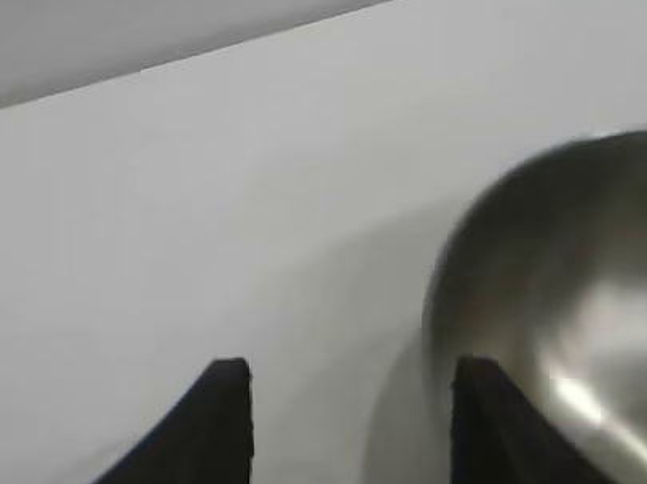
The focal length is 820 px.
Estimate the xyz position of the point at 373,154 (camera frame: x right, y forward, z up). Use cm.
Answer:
(2.4, 40.4, 4.3)

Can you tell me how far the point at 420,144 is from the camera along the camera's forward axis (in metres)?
0.408

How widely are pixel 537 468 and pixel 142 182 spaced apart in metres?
0.323

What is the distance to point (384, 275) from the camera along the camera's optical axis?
354 mm

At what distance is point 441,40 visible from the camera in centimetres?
46.2

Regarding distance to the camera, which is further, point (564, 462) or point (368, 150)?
point (368, 150)

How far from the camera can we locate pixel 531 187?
285 millimetres

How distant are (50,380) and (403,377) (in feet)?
0.443

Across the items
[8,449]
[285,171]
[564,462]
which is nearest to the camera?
[564,462]

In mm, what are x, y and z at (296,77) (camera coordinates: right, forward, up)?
(-14, 441, 88)

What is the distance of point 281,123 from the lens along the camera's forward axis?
0.418m

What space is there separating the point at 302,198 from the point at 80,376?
0.414ft

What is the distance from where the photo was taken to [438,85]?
1.435 feet

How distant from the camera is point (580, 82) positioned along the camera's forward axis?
1.424 feet

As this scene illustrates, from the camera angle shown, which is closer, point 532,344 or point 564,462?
point 564,462

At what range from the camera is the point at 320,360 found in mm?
326

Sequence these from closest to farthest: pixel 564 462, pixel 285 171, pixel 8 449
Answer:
pixel 564 462
pixel 8 449
pixel 285 171

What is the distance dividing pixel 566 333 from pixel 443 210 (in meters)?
0.089

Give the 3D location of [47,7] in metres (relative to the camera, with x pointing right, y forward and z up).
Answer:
(-0.134, 0.408, 0.115)

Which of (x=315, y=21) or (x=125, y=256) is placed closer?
(x=125, y=256)

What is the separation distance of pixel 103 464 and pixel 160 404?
1.14 inches

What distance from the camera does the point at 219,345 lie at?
331 millimetres

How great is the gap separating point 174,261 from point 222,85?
12.0 cm
